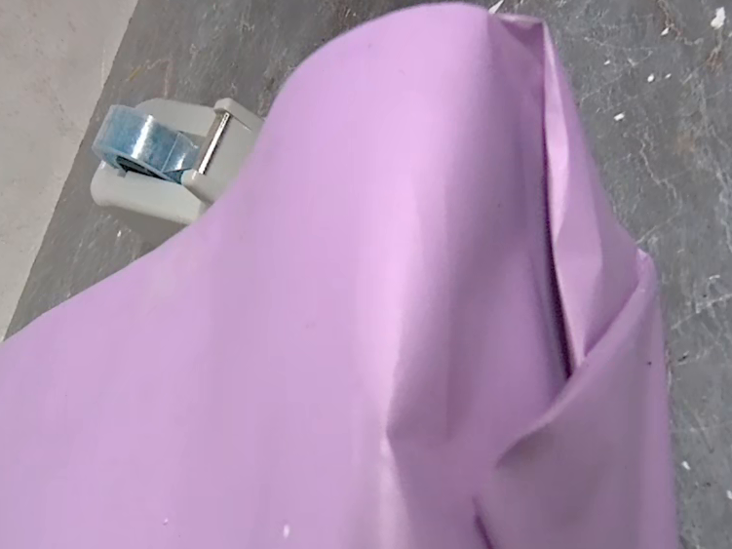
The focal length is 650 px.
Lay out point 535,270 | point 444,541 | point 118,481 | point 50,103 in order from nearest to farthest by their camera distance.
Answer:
point 444,541
point 535,270
point 118,481
point 50,103

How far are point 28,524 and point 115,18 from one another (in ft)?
2.156

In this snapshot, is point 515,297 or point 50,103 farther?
point 50,103

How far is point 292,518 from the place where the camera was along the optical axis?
2.98 inches

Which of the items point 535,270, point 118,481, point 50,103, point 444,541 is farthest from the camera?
point 50,103

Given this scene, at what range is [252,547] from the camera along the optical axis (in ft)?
0.266

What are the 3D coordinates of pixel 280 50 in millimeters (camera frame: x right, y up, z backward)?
(-46, 112, -369)

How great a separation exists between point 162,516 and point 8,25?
631 mm

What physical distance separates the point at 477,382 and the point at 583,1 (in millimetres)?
172

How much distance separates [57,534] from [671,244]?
0.147m

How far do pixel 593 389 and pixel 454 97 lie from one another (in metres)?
0.042

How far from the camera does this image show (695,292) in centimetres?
14.3

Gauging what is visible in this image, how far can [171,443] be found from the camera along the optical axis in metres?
0.116

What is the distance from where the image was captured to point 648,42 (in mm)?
185

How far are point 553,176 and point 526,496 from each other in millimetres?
44

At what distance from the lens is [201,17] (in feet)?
1.637

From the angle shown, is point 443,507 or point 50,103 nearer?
point 443,507

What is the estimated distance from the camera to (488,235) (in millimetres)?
86

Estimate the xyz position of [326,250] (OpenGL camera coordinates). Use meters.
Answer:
(-0.005, 0.003, -0.091)

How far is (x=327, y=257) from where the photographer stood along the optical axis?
90 millimetres

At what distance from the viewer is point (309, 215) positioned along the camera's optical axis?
9.8 centimetres

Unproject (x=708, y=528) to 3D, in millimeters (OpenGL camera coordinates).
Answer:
(65, -45, -119)
